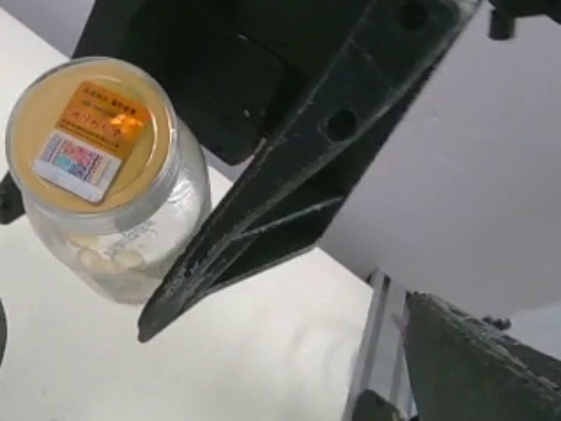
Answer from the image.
Q: distance between the surface at (232, 114) and the surface at (177, 2)? Give it in meters.
0.042 m
Give me the depth of the surface at (130, 151). Give it in meters.
0.153 m
Nearer to camera: the surface at (492, 144), or the surface at (232, 114)?
the surface at (232, 114)
Distance of the surface at (130, 151) relative to the surface at (390, 253)? Give it in meters.
0.627 m
I need the actual distance from the surface at (9, 278) to the surface at (492, 144), not the on-screen one. Give it in meters.
0.471 m
Guess how far the surface at (177, 2) is from the lens. Give it in meters.
0.217 m
Estimate the camera's range to the surface at (9, 278). Give it in meters.
0.431 m
